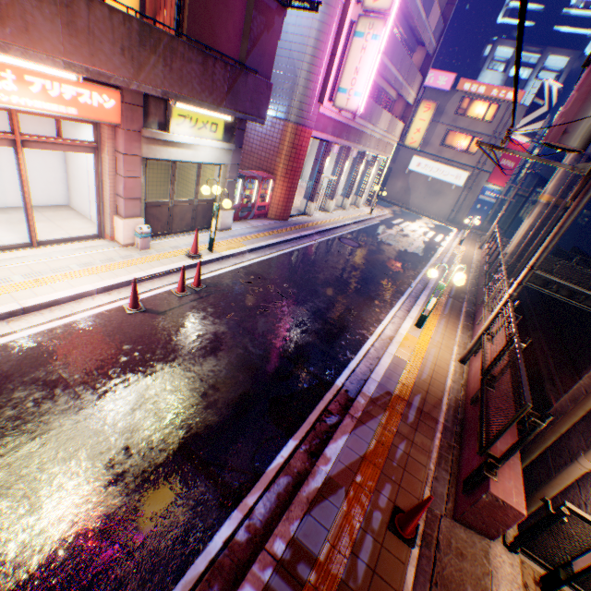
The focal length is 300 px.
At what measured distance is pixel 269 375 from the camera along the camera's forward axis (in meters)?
6.44

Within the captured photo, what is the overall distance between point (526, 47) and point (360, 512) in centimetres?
6788

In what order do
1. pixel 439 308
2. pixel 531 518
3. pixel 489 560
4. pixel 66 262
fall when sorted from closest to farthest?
pixel 489 560, pixel 531 518, pixel 66 262, pixel 439 308

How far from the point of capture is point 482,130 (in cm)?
2955

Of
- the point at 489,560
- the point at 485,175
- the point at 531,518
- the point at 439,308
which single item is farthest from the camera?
the point at 485,175

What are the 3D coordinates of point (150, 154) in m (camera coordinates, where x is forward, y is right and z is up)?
(8.26, -4.06, 3.94)

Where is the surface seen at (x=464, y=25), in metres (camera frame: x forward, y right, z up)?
(48.41, 27.76, 44.25)

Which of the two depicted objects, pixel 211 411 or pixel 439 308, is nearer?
pixel 211 411

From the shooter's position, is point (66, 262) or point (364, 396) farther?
point (66, 262)

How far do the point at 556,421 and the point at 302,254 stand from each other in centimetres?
979

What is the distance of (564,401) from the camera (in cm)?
629

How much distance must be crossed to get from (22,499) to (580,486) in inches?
315

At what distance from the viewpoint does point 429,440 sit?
584 centimetres

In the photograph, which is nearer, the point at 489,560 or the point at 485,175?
the point at 489,560

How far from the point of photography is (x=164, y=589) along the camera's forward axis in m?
3.29

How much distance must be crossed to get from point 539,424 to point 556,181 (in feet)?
75.6

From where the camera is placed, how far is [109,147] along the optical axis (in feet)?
25.3

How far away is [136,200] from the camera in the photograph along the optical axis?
8.60 m

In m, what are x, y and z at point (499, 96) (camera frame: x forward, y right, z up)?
(28.06, 19.34, 18.90)

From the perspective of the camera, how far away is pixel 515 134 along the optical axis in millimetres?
28812

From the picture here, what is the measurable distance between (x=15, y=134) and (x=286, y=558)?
9394mm

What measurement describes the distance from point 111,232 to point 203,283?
315cm

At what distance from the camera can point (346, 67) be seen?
43.0ft
